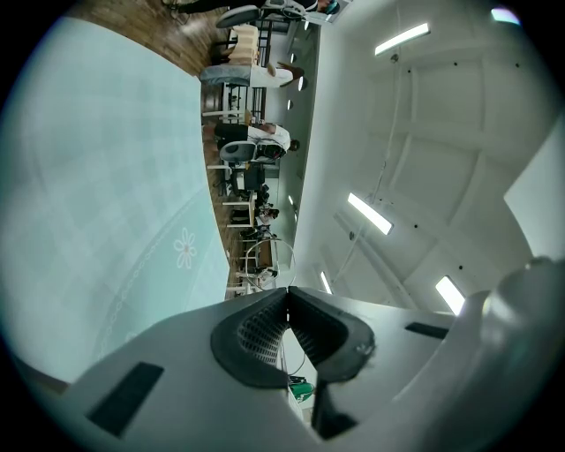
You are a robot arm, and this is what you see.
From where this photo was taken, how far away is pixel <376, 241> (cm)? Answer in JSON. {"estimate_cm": 274.2}
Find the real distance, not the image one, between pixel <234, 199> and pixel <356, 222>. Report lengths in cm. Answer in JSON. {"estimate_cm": 369.9}
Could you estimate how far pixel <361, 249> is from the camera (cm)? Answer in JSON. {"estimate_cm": 300.5}
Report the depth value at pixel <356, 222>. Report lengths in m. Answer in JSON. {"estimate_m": 3.359}
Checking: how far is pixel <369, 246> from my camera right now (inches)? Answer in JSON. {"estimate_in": 111.8}
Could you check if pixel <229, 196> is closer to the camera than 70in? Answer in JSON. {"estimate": false}
